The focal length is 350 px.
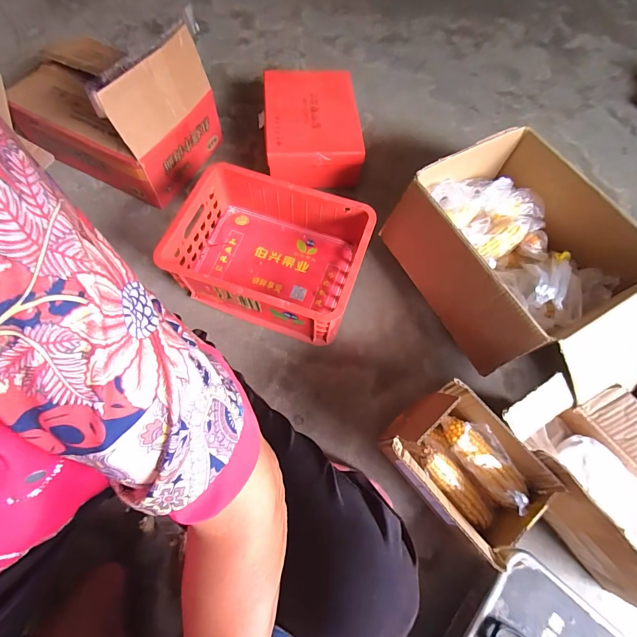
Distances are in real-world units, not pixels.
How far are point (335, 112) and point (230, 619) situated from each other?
0.94 metres

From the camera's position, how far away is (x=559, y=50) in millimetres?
1192

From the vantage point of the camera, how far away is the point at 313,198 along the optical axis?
71.2cm

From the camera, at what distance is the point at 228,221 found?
816 mm

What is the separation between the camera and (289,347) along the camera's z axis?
74.0 cm

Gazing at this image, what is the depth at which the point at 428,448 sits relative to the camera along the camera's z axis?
539 millimetres

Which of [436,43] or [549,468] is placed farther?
[436,43]

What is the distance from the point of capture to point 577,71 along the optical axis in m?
1.16

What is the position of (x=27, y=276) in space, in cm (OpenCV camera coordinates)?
(-9.7, -1.4, 11.8)

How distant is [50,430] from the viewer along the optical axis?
0.15m

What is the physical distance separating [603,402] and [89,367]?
26.29 inches

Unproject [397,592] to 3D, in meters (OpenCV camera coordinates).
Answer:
(0.052, 0.179, 0.231)

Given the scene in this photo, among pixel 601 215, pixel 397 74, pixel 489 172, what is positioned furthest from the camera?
pixel 397 74

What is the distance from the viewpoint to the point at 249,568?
21.3 centimetres

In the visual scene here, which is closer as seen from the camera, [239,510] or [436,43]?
[239,510]

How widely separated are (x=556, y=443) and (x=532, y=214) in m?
0.48

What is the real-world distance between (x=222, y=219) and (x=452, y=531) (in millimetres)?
781

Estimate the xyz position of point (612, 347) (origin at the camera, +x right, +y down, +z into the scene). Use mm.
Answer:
(477, 47, 575)

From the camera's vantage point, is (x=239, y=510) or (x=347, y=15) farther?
(x=347, y=15)

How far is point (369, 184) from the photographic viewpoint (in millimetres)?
976

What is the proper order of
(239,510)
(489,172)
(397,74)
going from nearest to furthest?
(239,510)
(489,172)
(397,74)

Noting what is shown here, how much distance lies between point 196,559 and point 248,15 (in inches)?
59.18

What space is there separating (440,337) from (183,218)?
0.58 meters
